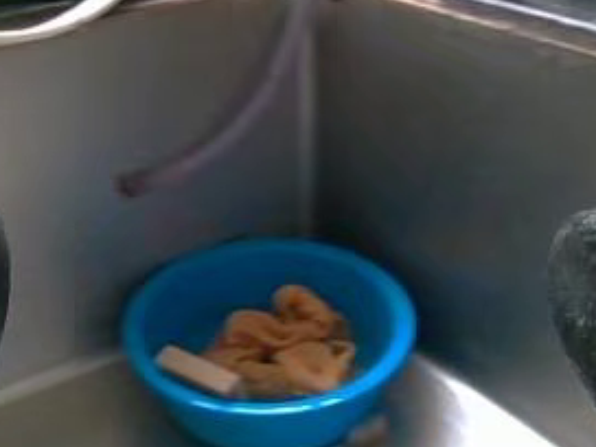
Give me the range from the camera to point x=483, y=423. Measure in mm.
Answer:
approximately 510 mm
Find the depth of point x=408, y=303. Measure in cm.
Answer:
approximately 52.2 cm
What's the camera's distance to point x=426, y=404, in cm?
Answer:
approximately 52.5 cm
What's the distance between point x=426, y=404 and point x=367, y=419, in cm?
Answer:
approximately 4.2 cm
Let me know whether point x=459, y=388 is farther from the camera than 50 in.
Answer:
no
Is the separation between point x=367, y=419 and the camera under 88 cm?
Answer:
yes
